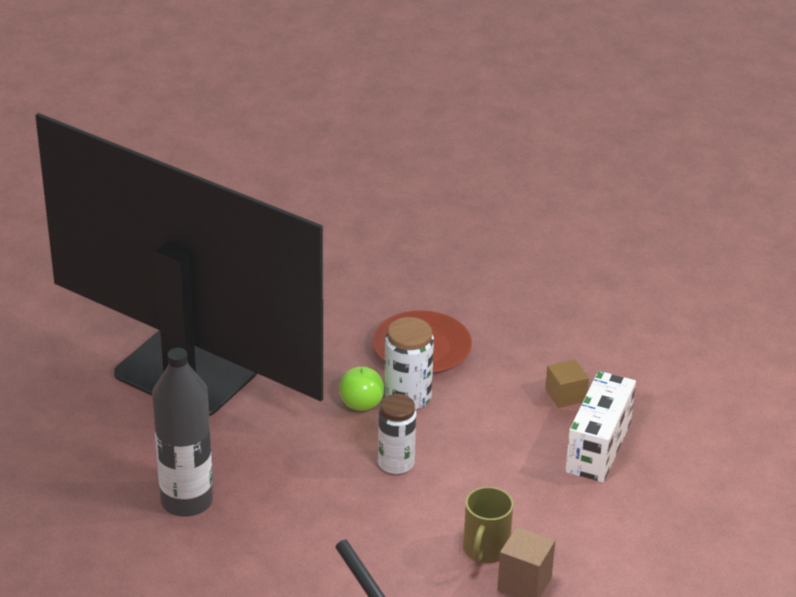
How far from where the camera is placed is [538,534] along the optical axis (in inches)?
118.54

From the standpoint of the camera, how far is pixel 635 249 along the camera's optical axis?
3.764 metres

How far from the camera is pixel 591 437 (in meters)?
3.182

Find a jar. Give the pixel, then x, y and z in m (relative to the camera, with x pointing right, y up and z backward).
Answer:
[409,360], at (0.019, -0.106, -3.291)

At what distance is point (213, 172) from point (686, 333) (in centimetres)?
104.7

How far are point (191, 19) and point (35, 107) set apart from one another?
0.497 meters

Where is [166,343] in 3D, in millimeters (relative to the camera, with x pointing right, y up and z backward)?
(-409, -80, -3372)

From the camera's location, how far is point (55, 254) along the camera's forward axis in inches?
136.27

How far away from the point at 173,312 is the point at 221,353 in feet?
0.370

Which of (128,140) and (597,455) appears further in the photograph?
(128,140)

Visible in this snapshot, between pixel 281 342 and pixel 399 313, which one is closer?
pixel 281 342

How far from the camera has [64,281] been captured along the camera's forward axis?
11.443 feet

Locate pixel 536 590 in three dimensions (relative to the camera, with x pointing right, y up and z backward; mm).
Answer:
(217, -457, -2990)

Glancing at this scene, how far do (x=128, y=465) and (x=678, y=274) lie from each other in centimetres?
114.8

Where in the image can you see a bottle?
[182,438]

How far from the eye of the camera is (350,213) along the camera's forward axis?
383.9cm

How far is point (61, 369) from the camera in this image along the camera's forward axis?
3.438 meters

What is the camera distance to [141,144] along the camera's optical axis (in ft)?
13.194

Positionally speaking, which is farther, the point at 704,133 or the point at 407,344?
the point at 704,133
